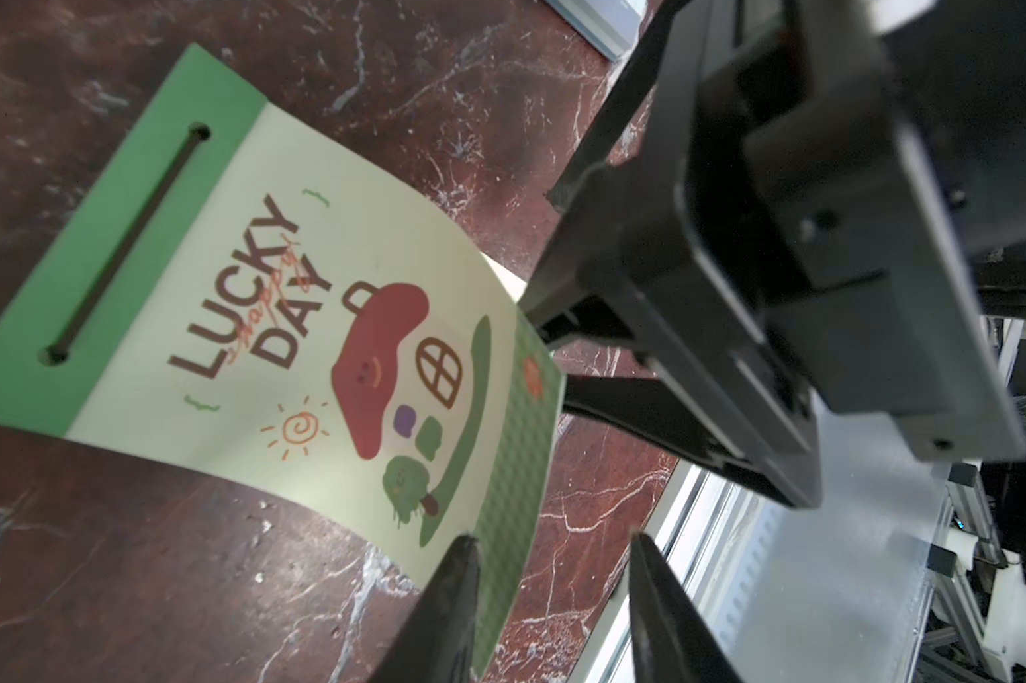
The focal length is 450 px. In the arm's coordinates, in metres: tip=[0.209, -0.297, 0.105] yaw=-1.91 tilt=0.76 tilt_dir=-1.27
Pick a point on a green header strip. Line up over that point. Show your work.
Green header strip: pixel (34, 395)
Going straight down, the gripper lands at: (406, 438)
Offset right in the picture ≈ -0.089 m
Offset up in the picture ≈ 0.030 m
Picture right, in the arm's axes = (cos(yaw), sin(yaw)) = (cos(-1.91), sin(-1.91)) = (-0.333, -0.943)
Picture up, in the arm's axes = (-sin(yaw), cos(yaw)) = (0.943, -0.333)
Move = offset right × picture right + offset up × picture up = -0.089 × (-0.333, -0.943) + 0.030 × (0.943, -0.333) = (0.058, 0.074) m
Goal = tip + move = (0.209, -0.297) + (0.058, 0.074) = (0.267, -0.223) m
Length of the move = √(0.058² + 0.074²) = 0.094 m
Lined up to begin with (within 0.02 m)? 0.094 ≥ 0.02, so no
